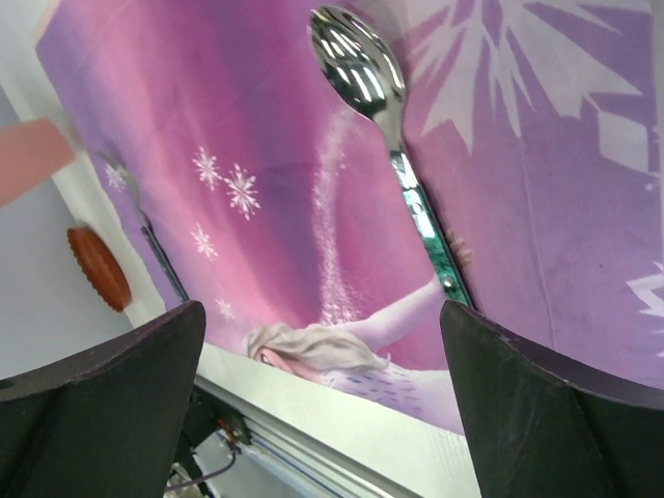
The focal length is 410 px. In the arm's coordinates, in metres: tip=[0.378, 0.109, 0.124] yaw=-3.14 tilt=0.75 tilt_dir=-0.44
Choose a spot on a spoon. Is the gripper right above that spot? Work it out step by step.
Spoon: pixel (356, 61)
Where the gripper would land: (449, 209)
Error right in the picture ≈ -0.051 m
Error up in the picture ≈ 0.069 m
Picture right, in the arm's axes = (cos(yaw), sin(yaw)) = (cos(-3.14), sin(-3.14)) = (-1.000, -0.002)
Picture up, in the arm's axes = (-sin(yaw), cos(yaw)) = (0.002, -1.000)
Move = error right · picture right + error up · picture up = -0.051 · (-1.000, -0.002) + 0.069 · (0.002, -1.000) = (0.051, -0.069) m
Goal = tip + move = (0.378, 0.109) + (0.051, -0.069) = (0.429, 0.040) m
Length of the move = √(0.051² + (-0.069)²) = 0.086 m
Lined up (within 0.02 m)? 0.086 ≥ 0.02, so no
